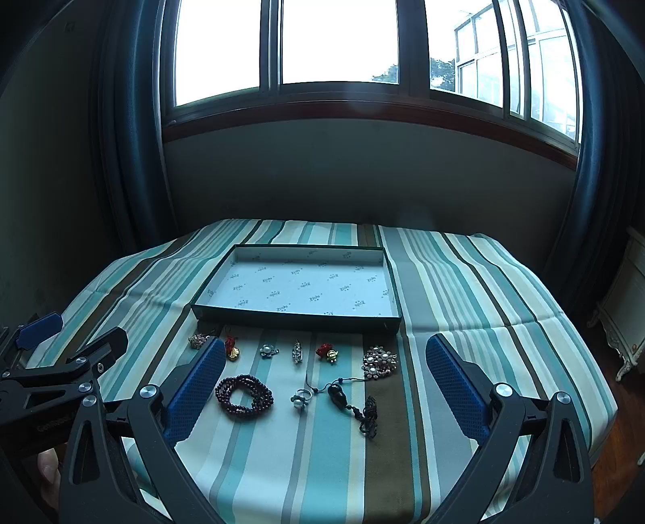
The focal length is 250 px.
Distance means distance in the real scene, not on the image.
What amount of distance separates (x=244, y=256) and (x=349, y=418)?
0.411 metres

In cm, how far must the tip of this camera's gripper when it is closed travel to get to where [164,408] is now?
8.9

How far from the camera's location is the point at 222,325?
0.368 metres

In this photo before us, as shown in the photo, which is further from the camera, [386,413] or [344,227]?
[344,227]

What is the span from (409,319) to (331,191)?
0.674 m

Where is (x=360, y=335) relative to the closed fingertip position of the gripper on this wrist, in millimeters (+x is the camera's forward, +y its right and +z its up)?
(224, 51, -60)

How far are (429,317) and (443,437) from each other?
20.7 cm

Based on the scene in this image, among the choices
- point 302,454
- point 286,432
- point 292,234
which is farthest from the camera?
point 292,234

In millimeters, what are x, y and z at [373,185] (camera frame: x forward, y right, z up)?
(890, 181, 323)

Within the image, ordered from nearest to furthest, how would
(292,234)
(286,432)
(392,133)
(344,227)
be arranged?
(286,432)
(292,234)
(344,227)
(392,133)

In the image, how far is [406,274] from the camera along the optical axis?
0.490m

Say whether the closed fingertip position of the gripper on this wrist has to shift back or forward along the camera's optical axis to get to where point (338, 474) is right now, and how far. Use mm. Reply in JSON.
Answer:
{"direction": "forward", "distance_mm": 58}

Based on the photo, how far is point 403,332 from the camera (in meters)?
0.355

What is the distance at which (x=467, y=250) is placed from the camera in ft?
2.011

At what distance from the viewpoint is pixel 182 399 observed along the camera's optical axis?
6.6 centimetres

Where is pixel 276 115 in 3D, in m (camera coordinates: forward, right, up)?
(0.774, -0.182, 0.573)

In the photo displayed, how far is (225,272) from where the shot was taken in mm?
481

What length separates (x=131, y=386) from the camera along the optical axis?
0.812ft

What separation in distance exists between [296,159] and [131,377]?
2.814 ft

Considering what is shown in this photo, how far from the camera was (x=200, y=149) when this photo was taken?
855mm

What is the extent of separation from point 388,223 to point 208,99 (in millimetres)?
970

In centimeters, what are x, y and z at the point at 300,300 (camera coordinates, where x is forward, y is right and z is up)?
(42.3, -4.4, -5.2)

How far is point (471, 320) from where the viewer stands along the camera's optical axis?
0.365m

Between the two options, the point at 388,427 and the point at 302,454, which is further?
the point at 388,427

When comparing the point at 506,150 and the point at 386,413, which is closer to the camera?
the point at 386,413

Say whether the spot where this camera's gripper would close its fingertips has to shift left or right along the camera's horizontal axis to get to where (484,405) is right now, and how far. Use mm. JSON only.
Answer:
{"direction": "right", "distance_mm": 51}

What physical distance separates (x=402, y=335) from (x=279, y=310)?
0.660ft
